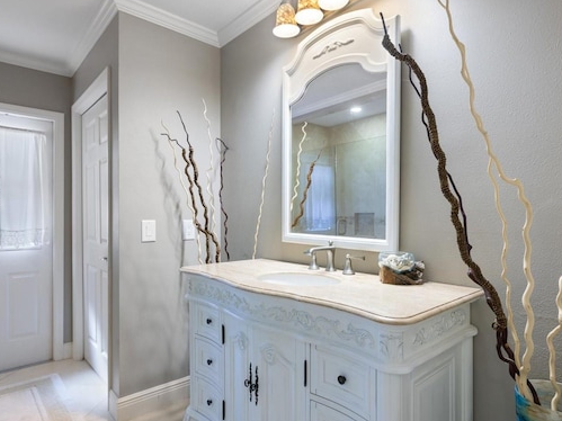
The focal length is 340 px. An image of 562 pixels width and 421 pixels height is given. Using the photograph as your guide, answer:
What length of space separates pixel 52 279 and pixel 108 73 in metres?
1.82

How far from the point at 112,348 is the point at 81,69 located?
2.09m

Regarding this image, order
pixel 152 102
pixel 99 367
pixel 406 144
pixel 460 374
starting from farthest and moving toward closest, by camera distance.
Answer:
pixel 99 367, pixel 152 102, pixel 406 144, pixel 460 374

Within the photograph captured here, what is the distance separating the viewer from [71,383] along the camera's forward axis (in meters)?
2.47

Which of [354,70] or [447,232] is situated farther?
[354,70]

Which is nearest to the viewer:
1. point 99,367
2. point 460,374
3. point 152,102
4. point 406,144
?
point 460,374

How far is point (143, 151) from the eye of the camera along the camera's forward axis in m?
2.11

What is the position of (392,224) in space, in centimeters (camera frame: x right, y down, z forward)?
(47, 6, 145)

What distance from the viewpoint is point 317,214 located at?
5.95 feet

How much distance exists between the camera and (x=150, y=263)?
2.12 m

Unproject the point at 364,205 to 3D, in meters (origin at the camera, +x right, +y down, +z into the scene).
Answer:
(0.38, -0.02, 1.59)

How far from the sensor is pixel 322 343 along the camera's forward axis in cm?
108

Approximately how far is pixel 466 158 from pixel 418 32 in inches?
22.2

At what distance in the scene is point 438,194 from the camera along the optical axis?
1.34 metres

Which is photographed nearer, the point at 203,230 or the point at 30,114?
the point at 203,230

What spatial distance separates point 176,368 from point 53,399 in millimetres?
841

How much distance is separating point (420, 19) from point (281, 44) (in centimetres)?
87

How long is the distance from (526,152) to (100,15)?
2389 mm

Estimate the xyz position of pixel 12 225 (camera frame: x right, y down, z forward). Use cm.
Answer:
(-211, 12, 271)

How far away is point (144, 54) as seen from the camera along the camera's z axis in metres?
2.14

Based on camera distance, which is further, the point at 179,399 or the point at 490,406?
the point at 179,399

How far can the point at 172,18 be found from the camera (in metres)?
2.21

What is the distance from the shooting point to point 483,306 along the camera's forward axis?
122 cm
